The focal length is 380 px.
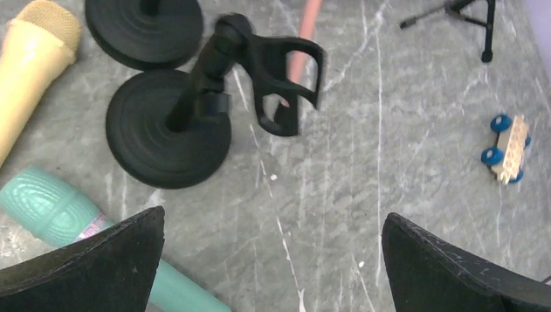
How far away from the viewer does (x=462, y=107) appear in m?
0.55

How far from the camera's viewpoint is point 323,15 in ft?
1.57

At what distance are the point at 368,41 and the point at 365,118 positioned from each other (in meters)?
0.11

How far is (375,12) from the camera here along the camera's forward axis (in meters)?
0.52

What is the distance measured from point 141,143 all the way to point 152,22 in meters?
0.12

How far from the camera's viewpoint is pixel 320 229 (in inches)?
16.15

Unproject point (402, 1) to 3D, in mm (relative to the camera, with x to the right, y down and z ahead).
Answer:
(185, -223, 548)

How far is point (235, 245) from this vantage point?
1.205 ft

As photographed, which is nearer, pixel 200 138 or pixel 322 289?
pixel 200 138

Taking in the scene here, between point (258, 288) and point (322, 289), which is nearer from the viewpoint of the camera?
point (258, 288)

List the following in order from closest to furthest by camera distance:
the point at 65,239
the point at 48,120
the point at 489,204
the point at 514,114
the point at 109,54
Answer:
the point at 65,239 → the point at 48,120 → the point at 109,54 → the point at 489,204 → the point at 514,114

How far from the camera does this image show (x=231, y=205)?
37.5cm

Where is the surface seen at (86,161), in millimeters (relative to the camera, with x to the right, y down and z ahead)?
(-163, 5, 331)

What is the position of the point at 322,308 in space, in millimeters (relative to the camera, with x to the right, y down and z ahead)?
(50, 162, 389)

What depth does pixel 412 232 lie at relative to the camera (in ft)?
0.37

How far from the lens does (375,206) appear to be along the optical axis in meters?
0.45

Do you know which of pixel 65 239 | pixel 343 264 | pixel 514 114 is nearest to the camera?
pixel 65 239

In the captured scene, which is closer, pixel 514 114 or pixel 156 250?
pixel 156 250

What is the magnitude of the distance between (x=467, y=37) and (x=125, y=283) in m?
0.64

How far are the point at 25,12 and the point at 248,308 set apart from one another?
0.31 meters

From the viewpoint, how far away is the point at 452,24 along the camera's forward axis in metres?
0.59

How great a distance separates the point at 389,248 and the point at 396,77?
41.8cm
